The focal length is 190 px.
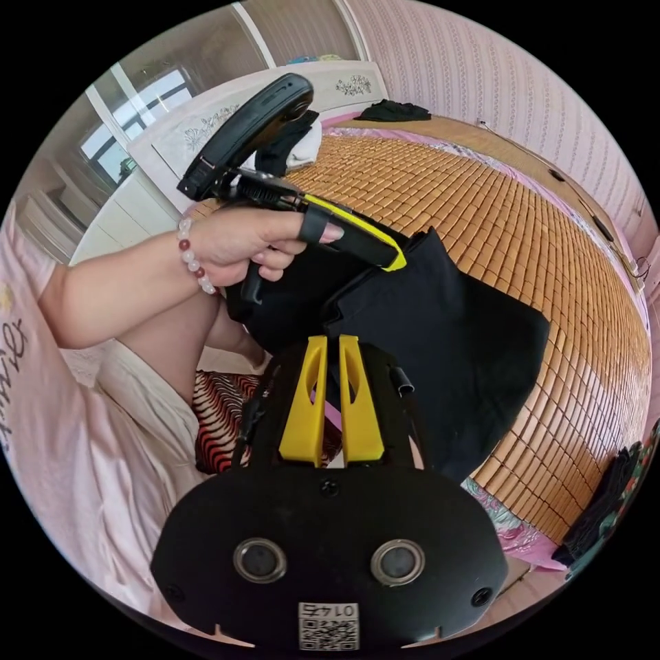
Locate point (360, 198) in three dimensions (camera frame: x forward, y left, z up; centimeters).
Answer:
(41.8, -7.4, 35.5)

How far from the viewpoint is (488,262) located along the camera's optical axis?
11.32 inches

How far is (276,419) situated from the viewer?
70 millimetres

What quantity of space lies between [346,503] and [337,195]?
584 mm

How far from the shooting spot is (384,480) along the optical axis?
0.04 meters

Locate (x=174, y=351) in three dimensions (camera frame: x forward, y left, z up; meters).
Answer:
(0.327, 0.329, -0.028)

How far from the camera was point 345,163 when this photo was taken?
0.51 m

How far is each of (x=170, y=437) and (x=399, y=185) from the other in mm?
759

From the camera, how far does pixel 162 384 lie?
0.903ft

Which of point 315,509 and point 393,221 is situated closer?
point 315,509

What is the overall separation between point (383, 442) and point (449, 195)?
58.4 centimetres

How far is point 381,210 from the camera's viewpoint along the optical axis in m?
0.38

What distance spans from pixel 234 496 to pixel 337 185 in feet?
2.11

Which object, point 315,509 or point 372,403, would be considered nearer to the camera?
point 315,509

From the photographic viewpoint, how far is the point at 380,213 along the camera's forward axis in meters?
0.38

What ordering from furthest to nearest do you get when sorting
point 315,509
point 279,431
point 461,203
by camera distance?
1. point 461,203
2. point 279,431
3. point 315,509

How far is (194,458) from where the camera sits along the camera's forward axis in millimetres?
269

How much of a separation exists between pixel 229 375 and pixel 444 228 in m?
0.64

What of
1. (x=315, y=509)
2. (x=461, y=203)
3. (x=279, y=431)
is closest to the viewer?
(x=315, y=509)

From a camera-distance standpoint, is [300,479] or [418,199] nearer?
[300,479]

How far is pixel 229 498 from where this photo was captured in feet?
0.13

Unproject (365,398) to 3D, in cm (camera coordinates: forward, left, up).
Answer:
(7.9, -1.4, -2.5)

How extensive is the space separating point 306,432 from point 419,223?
44.7cm
